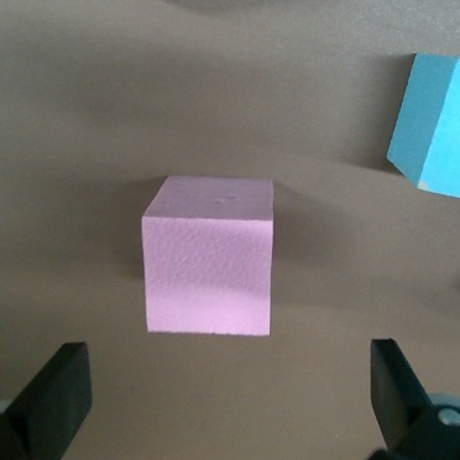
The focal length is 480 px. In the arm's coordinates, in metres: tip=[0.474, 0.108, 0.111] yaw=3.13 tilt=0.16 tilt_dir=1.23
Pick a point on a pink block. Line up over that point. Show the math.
Pink block: pixel (208, 255)
Where the gripper would land: (242, 278)
Offset right in the picture ≈ -0.015 m
Offset up in the picture ≈ 0.011 m
Picture right, in the arm's axes = (cos(yaw), sin(yaw)) = (cos(3.13), sin(3.13)) = (-1.000, 0.012)
Picture up, in the arm's axes = (-sin(yaw), cos(yaw)) = (-0.012, -1.000)
Move = offset right × picture right + offset up × picture up = -0.015 × (-1.000, 0.012) + 0.011 × (-0.012, -1.000) = (0.015, -0.011) m
New position = tip + move = (0.474, 0.108) + (0.015, -0.011) = (0.489, 0.097) m
Distance to move = √(0.015² + (-0.011)²) = 0.019 m
Lined up before moving (within 0.02 m)? 0.019 < 0.02, so yes
